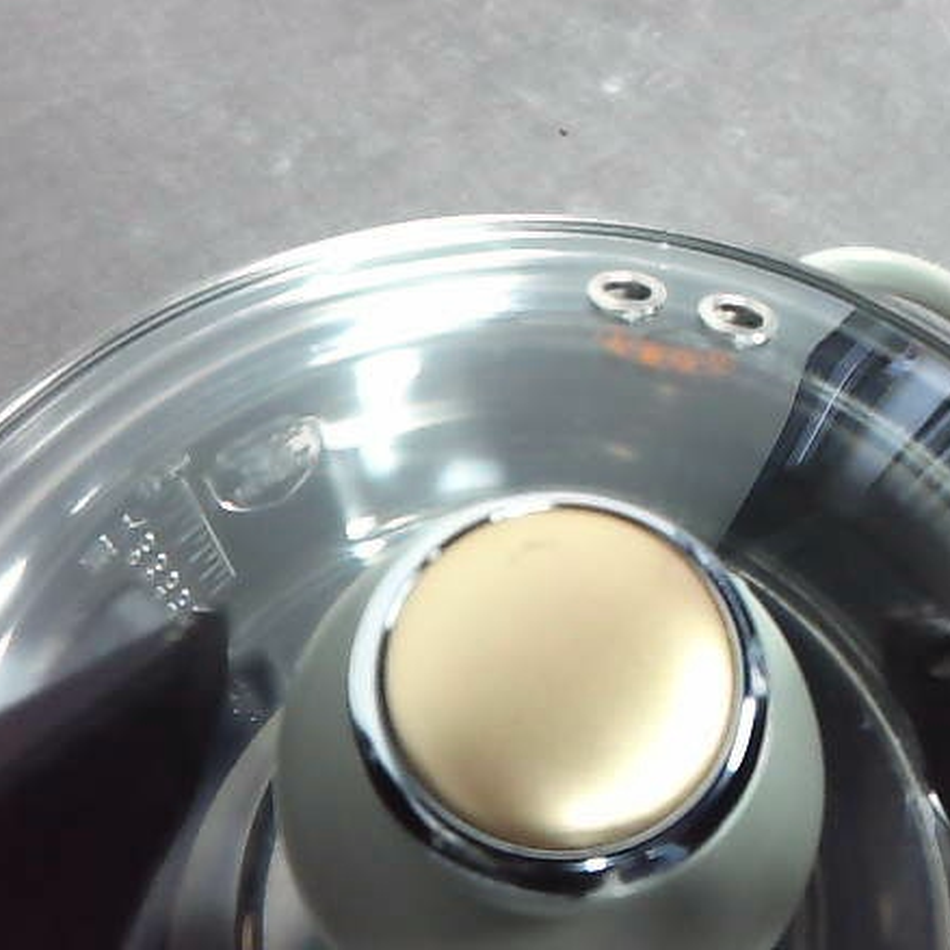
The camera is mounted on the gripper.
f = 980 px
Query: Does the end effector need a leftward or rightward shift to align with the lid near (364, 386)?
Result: Left
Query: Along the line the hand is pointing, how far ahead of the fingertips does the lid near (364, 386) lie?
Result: 0.09 m
